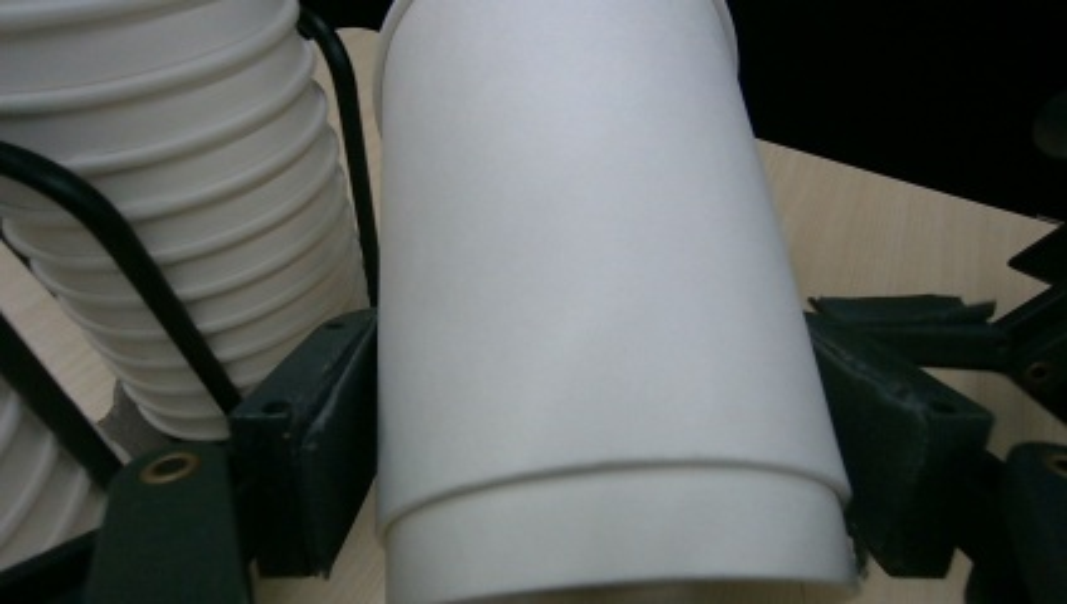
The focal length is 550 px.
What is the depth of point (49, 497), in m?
0.123
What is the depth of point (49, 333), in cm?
24.0
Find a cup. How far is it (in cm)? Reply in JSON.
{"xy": [592, 290], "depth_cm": 6.4}
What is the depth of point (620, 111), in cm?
7.3
